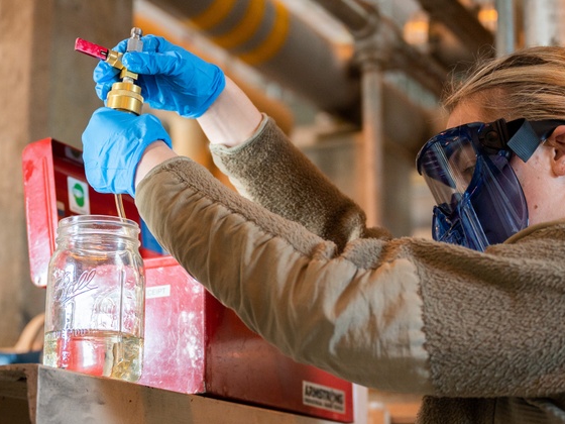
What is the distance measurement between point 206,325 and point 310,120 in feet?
14.2

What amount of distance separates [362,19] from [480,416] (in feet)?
8.56

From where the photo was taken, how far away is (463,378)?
979mm

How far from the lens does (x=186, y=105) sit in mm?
1393

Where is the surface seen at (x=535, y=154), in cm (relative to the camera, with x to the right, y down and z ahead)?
(31, -7, 123)

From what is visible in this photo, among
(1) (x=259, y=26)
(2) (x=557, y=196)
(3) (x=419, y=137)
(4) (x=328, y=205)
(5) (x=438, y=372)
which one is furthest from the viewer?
(3) (x=419, y=137)

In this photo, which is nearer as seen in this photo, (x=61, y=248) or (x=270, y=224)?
(x=270, y=224)

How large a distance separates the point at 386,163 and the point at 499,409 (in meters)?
3.41

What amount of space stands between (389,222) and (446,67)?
70cm

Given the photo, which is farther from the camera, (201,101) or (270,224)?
(201,101)

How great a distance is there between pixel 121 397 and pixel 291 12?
276 centimetres

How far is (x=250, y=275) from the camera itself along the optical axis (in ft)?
3.30

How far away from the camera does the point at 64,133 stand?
8.87 ft

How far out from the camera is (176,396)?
1.23 metres

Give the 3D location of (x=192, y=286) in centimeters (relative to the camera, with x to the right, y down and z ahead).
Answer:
(-12, 10, 136)

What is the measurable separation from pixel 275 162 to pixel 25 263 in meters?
1.21

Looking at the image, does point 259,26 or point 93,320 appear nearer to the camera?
point 93,320

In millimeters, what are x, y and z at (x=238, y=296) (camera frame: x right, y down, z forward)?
(-44, 84, 1020)

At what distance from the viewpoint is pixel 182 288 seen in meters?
1.37

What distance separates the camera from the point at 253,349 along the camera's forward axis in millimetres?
1424

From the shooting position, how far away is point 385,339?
3.16 feet

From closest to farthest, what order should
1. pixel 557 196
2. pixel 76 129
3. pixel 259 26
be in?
pixel 557 196, pixel 76 129, pixel 259 26

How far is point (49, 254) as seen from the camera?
1.42 m
